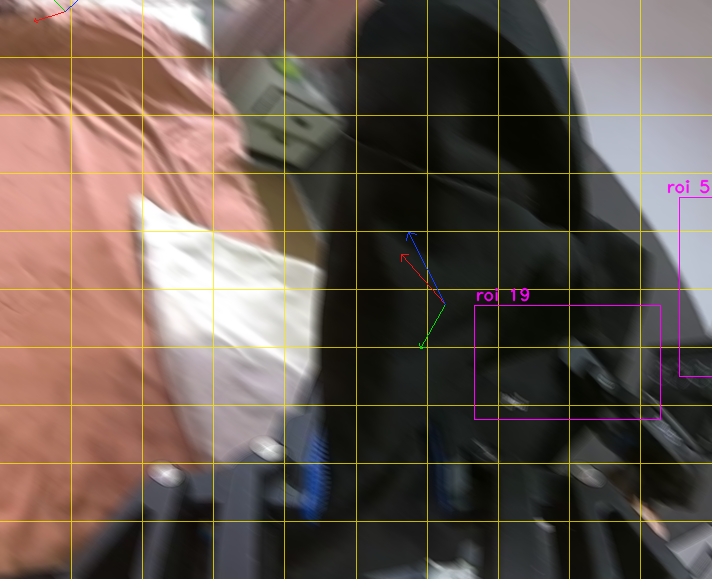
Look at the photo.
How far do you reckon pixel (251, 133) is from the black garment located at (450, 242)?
approx 60.2in
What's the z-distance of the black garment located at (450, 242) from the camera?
About 3.4in.
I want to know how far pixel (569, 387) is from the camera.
It's 7.7in away.
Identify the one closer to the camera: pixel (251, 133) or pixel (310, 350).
Pixel (310, 350), it seems.
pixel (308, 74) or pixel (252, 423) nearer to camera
Closer: pixel (252, 423)
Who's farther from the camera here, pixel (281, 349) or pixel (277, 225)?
Pixel (277, 225), I'd say.
